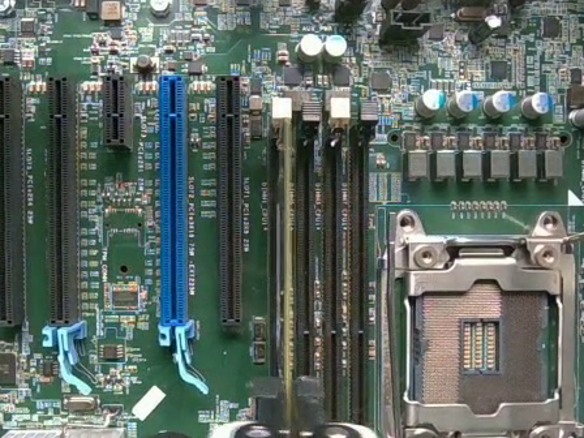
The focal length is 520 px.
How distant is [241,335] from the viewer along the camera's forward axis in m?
0.192

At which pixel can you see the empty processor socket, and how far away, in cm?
(482,338), 20.1 cm

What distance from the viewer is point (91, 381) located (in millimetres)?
185

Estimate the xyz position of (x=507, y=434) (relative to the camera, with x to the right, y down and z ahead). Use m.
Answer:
(0.082, 0.082, 0.198)

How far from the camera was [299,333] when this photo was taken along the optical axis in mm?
192

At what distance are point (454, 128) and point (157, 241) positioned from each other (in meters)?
0.121

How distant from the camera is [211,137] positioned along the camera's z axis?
193 mm

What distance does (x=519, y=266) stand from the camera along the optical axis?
0.659 feet

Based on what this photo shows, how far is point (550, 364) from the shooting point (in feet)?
0.669

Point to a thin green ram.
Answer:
(284, 270)

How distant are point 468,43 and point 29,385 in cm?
21.2

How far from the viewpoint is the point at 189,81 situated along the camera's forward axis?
0.193 meters

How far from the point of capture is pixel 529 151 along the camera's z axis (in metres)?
0.200

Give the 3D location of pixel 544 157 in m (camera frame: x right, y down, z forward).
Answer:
(0.094, -0.023, 0.202)

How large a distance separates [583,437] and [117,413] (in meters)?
0.181

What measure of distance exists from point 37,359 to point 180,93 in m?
0.113
